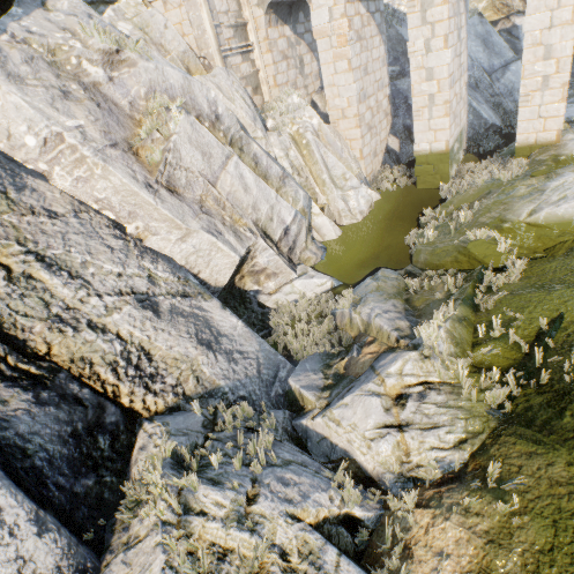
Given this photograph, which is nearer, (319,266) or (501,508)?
(501,508)

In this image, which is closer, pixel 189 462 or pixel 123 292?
pixel 189 462

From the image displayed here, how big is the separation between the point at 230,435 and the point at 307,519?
5.05 ft

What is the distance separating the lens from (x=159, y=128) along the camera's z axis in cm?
772

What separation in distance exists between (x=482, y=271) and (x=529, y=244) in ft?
3.98

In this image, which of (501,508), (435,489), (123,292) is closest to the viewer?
(501,508)

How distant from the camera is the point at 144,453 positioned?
4.80m

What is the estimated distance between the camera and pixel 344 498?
4714 millimetres

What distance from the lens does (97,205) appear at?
7.16 m

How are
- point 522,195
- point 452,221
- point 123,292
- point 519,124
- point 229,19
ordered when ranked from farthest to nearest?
point 229,19, point 519,124, point 452,221, point 522,195, point 123,292

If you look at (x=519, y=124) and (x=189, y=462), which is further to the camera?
(x=519, y=124)

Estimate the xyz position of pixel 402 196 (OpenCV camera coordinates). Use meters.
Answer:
(4.16, -3.27, 13.14)

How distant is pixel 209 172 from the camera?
27.3 feet

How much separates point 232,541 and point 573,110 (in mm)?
16792

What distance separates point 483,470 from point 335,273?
6309mm

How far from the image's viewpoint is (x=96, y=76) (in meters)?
7.66

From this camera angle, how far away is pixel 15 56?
21.8 ft

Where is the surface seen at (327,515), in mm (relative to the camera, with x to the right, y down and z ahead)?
(495, 2782, 4629)

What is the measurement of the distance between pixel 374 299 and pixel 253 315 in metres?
2.89

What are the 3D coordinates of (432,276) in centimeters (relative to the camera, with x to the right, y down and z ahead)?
(342, -26, 865)

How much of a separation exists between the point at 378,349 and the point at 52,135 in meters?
7.07

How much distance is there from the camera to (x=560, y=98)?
32.5 feet

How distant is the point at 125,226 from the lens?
7.38m
